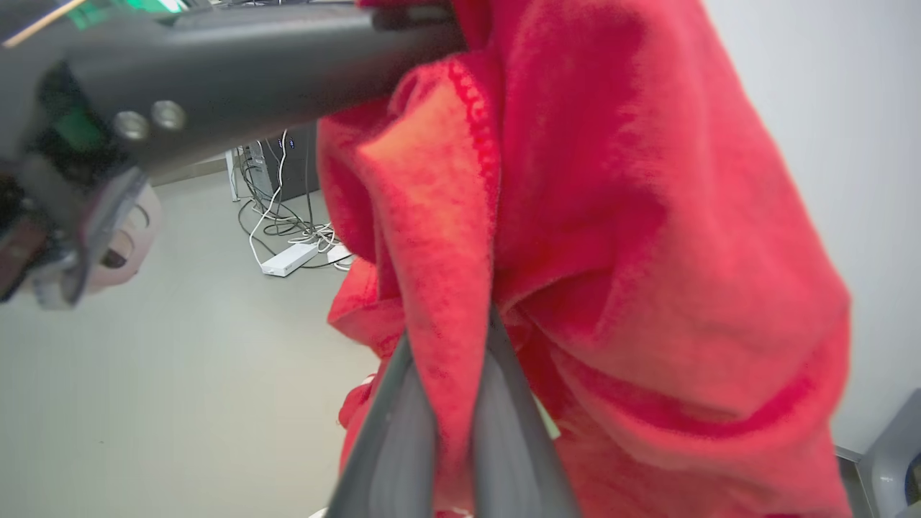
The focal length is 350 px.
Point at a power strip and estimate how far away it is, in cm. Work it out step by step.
Location: (298, 254)
Endpoints: (267, 273), (316, 244)
Size in pixels = sqrt((316 - 267)^2 + (273 - 244)^2) = 57 px
Actual size: about 21.5 cm
Depth = focal length * actual size / size in pixels = 350 * 21.5 / 57 = 132.0 cm
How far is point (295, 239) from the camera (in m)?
1.416
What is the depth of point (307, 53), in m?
0.068
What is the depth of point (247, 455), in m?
0.629
